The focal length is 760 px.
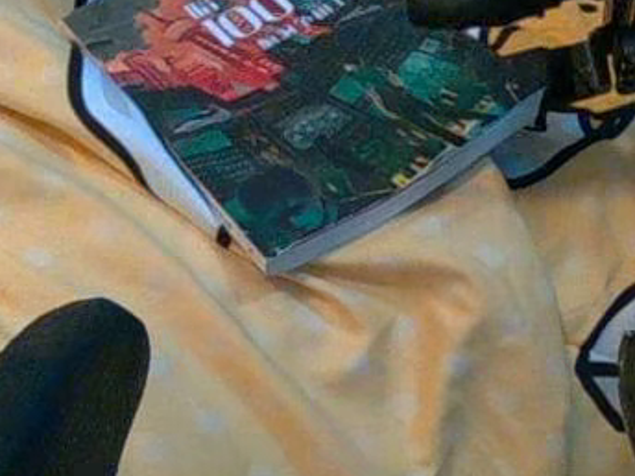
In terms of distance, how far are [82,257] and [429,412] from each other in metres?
0.145

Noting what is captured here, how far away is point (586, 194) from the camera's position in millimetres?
359

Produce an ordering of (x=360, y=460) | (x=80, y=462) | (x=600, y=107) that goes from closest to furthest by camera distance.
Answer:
1. (x=80, y=462)
2. (x=360, y=460)
3. (x=600, y=107)

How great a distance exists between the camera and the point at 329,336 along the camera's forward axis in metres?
0.293

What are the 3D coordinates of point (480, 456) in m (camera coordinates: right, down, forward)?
(0.065, 0.088, 0.298)

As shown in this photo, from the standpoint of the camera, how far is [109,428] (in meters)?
0.088

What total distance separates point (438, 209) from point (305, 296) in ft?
0.224

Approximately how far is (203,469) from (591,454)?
17.7 cm

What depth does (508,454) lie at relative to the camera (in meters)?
0.302

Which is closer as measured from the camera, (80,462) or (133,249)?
(80,462)

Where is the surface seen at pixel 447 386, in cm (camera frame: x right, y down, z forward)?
(5.1, 5.9, 29.6)

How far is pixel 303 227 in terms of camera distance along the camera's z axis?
30.0 cm

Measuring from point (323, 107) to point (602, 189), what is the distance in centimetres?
13.9

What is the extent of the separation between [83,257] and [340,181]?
0.349 ft

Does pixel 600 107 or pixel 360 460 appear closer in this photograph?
pixel 360 460

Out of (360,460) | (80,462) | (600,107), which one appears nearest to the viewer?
(80,462)

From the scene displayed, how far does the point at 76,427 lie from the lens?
0.076 meters

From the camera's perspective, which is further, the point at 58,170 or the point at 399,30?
the point at 399,30

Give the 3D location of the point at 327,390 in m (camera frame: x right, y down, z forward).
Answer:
(0.004, 0.058, 0.286)

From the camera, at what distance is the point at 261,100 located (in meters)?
0.345

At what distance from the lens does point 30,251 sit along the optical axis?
0.279 m

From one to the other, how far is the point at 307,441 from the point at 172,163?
12.5cm

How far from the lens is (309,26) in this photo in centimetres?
37.8
